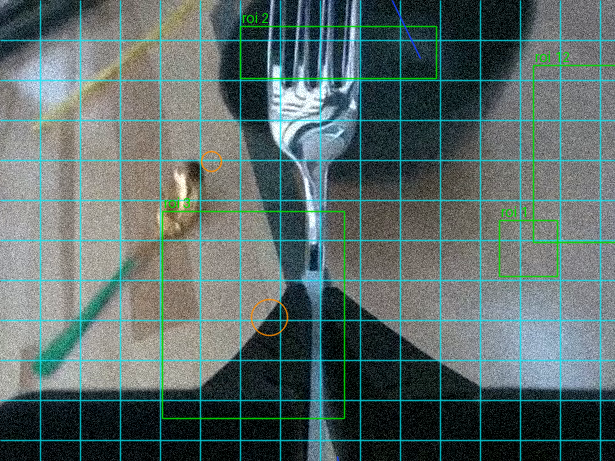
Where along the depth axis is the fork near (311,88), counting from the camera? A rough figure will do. That's 113 mm.
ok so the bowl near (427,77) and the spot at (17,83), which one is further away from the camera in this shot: The spot at (17,83) is more distant.
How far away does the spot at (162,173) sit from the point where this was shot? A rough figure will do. 299 mm.
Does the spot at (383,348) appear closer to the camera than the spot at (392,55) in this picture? Yes.
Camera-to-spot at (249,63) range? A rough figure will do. Looks like 225 mm.
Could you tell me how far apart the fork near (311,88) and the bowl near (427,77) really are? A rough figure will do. Best guess: 166 mm.
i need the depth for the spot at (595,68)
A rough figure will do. 241 mm or so.
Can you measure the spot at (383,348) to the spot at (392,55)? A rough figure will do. I'd say 228 mm.
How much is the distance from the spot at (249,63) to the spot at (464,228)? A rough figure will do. My estimate is 144 mm.
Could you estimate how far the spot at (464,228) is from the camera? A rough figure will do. That's 220 mm.
